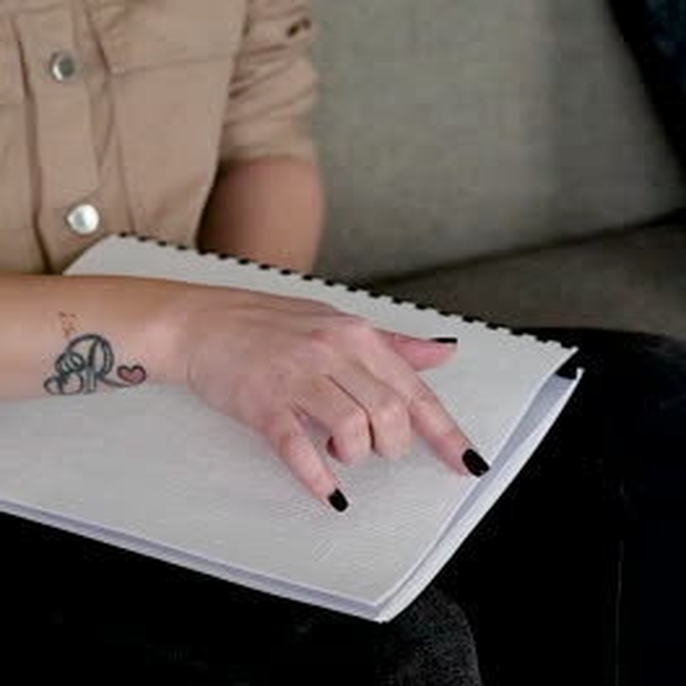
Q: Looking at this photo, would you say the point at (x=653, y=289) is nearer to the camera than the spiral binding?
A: No
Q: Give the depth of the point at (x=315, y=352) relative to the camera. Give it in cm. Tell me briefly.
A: The distance from the camera to the point at (x=315, y=352) is 107cm.
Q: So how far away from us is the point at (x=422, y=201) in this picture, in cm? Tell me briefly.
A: Along the camera's viewing axis, the point at (x=422, y=201) is 157cm out.
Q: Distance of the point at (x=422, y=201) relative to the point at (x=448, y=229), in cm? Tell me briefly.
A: A straight line from the point at (x=448, y=229) to the point at (x=422, y=201) would be 4cm long.
